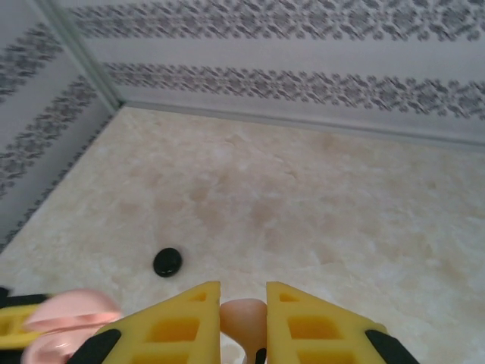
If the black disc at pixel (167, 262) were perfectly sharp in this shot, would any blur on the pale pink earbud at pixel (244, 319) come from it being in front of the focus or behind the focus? in front of the focus
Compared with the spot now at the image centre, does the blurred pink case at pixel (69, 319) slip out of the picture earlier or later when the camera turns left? later
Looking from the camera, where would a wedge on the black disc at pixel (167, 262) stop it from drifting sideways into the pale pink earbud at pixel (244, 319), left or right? right
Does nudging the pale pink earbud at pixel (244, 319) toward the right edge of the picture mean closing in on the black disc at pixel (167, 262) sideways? no
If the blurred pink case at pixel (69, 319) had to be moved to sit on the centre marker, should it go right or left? right
